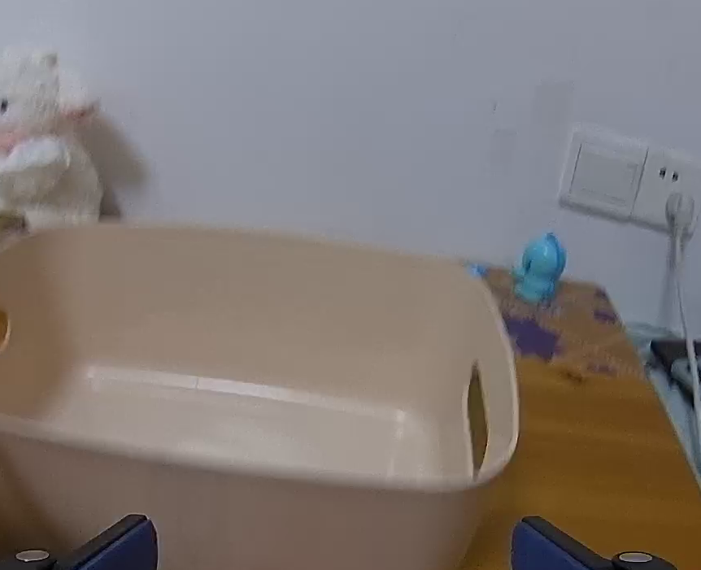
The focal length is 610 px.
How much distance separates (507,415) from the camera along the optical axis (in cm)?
23.8

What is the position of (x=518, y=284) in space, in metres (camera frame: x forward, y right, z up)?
(0.621, 0.176, 0.004)

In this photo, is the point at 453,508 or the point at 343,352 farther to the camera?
the point at 343,352

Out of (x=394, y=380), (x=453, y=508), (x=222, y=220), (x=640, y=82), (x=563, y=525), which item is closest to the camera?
(x=453, y=508)

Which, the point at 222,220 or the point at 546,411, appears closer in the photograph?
the point at 546,411

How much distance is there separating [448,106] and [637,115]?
20.9 cm

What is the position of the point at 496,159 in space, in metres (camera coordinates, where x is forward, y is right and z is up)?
(0.638, 0.157, 0.139)

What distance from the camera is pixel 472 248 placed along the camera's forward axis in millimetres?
684

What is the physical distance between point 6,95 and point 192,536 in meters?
0.532

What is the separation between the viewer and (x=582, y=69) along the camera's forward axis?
583mm

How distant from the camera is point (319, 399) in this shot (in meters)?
0.412

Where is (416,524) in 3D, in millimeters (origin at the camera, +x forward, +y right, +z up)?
(203, 24, -85)

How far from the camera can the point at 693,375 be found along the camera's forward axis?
0.534 metres

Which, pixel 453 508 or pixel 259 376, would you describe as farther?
pixel 259 376

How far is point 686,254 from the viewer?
0.654m

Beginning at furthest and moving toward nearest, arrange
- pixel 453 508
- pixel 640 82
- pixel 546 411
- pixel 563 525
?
1. pixel 640 82
2. pixel 546 411
3. pixel 563 525
4. pixel 453 508

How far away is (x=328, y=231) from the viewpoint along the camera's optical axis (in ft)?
2.274

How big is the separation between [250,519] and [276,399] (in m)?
0.208

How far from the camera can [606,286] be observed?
68.5 cm

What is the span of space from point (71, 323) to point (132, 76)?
0.351 metres

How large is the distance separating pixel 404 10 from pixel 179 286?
379 mm

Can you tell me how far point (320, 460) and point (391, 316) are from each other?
0.102m

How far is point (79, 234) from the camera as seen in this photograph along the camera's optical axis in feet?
1.252
